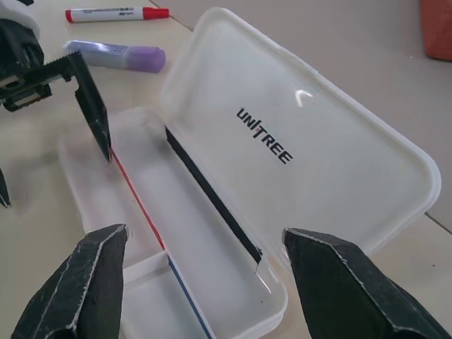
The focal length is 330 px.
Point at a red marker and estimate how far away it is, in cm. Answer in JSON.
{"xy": [117, 14], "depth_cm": 39.4}
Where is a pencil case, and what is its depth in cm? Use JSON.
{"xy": [311, 159], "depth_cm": 18.3}
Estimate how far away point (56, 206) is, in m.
0.23
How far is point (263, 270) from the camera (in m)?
0.20
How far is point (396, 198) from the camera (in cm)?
15.3
